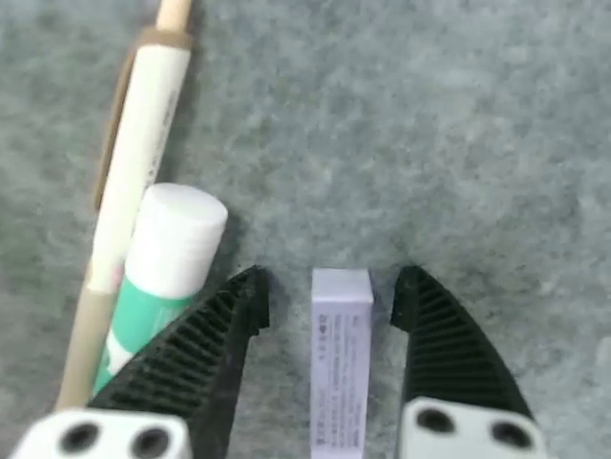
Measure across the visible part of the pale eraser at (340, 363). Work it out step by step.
Real span ~ 1.5 cm
Endpoints: (311, 363), (368, 364)
Apparent span = sqrt((368 - 311)**2 + (364 - 363)**2) = 57 px
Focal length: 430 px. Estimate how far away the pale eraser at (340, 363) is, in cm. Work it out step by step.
Distance = focal length * real span / apparent span = 430 * 1.5 / 57 = 11.3 cm
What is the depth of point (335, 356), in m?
0.114
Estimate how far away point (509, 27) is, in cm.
9.3
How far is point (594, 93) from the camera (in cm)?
9.7
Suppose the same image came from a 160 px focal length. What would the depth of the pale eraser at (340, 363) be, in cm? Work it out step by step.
Distance = focal length * real span / apparent span = 160 * 1.5 / 57 = 4.2 cm
